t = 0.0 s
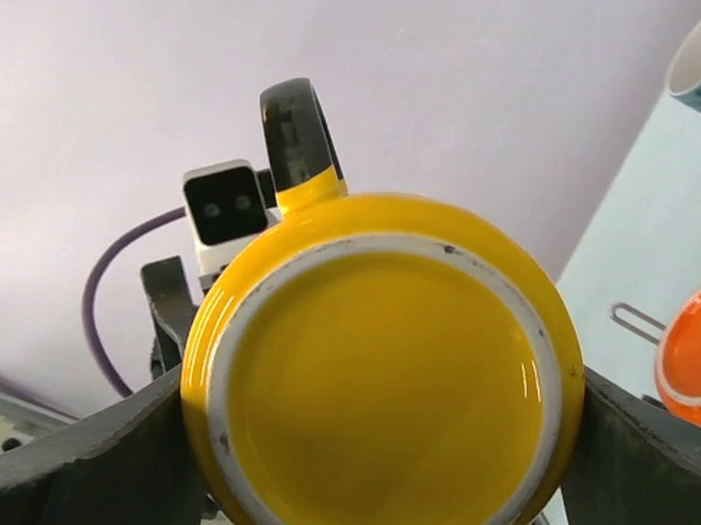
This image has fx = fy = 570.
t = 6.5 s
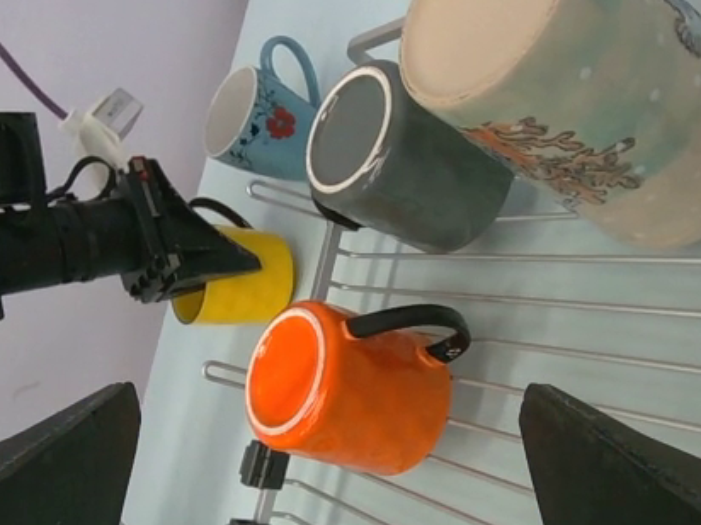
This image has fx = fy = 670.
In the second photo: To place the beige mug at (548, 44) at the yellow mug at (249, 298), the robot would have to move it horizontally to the left in the image.
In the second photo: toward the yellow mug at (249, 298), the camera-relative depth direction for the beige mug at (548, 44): farther
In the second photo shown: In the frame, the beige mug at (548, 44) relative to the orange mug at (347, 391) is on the right.
